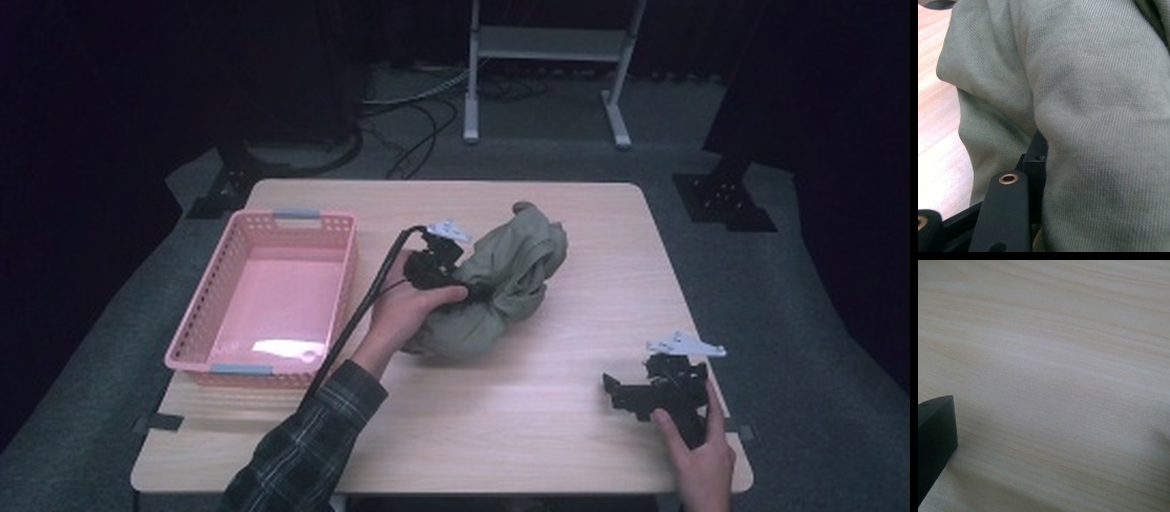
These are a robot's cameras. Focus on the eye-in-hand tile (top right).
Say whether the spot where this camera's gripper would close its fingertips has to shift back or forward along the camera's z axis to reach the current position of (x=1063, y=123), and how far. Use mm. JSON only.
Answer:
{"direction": "back", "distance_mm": 43}

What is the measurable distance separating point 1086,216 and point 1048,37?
0.193 ft

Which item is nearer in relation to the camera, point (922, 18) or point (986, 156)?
point (986, 156)

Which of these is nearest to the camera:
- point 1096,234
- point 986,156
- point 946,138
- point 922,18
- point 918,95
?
point 1096,234

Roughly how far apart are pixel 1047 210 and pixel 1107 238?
21 millimetres

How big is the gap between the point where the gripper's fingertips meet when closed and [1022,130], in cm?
3.9

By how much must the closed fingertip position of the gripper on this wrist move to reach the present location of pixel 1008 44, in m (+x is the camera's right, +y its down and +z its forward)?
(-0.044, -0.047, 0.005)

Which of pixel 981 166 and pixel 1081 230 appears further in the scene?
pixel 981 166

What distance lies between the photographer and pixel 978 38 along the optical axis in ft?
0.423

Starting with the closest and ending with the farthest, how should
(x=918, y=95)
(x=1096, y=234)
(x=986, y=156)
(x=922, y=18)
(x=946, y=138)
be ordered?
(x=1096, y=234)
(x=986, y=156)
(x=946, y=138)
(x=918, y=95)
(x=922, y=18)

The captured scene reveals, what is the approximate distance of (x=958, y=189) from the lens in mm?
177

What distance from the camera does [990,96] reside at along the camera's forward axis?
120 mm

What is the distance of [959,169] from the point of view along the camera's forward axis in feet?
0.605

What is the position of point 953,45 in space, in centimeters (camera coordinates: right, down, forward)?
(-5.0, -4.5, 13.5)

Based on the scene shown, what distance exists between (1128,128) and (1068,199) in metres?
0.026

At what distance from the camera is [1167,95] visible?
6.4 cm

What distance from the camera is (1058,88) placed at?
7.3cm

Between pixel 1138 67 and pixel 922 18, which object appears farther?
pixel 922 18

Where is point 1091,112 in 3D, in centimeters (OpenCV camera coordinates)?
(1.4, -0.4, 6.5)

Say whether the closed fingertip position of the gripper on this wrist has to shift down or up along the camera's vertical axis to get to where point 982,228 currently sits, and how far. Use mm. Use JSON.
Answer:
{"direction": "down", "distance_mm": 19}

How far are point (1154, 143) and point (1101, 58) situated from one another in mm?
31

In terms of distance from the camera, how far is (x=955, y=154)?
19.0cm

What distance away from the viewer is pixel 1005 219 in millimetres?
65

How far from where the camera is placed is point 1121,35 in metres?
0.070

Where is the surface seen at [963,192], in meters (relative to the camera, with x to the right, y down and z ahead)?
(-0.057, 0.049, 0.176)

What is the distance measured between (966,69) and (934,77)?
0.395 ft
